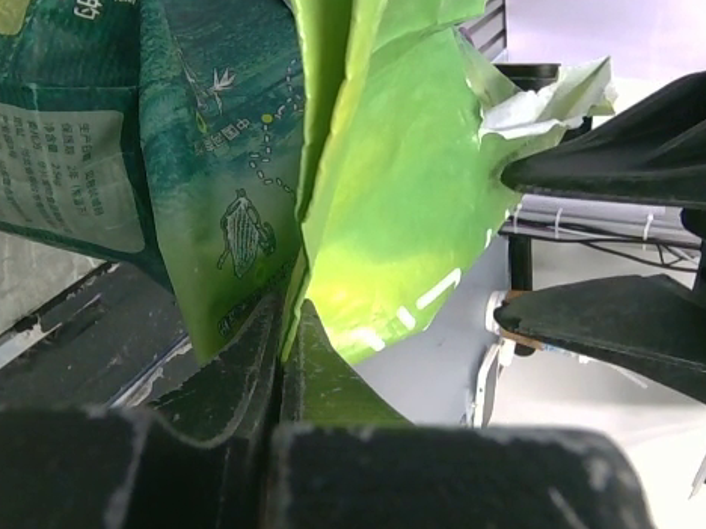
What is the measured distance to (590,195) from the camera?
0.176m

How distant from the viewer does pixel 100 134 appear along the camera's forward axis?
0.400ft

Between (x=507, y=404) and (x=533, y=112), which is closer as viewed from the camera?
(x=533, y=112)

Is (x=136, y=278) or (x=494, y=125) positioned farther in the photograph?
(x=136, y=278)

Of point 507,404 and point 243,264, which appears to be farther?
point 507,404

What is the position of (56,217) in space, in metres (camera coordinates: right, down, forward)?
(-0.071, -0.011, 0.137)

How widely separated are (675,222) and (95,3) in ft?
2.550

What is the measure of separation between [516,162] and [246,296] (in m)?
0.103

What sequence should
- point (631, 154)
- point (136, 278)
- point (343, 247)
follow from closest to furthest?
1. point (343, 247)
2. point (631, 154)
3. point (136, 278)

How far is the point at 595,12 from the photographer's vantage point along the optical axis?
26.69 inches

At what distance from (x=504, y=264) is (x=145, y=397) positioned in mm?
696

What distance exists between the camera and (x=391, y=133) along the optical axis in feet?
0.520

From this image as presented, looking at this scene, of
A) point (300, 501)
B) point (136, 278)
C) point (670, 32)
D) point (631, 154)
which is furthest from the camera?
point (670, 32)

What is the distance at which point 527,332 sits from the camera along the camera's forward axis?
205mm

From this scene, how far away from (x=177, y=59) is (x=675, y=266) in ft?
2.561

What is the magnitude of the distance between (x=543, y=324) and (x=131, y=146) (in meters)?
0.147

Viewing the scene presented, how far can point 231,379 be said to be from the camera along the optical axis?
0.090 meters

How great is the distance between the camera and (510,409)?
1.097m

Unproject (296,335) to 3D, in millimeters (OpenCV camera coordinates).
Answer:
(-11, 13, 112)

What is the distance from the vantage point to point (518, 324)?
0.207 meters

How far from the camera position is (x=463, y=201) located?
0.182m

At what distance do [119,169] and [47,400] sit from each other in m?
0.172

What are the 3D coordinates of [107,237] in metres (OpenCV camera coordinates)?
(-0.058, -0.006, 0.136)
